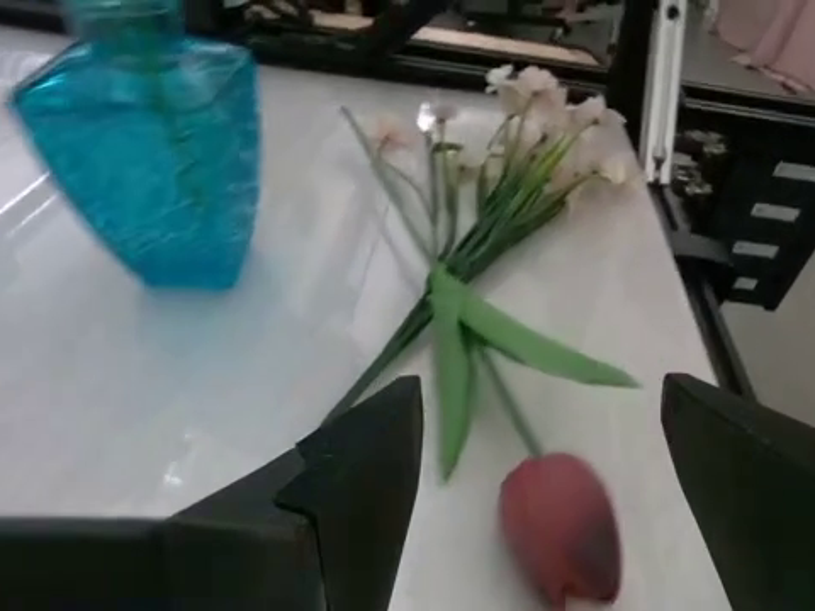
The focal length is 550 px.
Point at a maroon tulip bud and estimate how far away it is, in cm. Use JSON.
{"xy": [561, 526], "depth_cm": 15.8}
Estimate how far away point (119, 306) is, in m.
0.242
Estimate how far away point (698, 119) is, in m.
0.482
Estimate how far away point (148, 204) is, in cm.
21.1
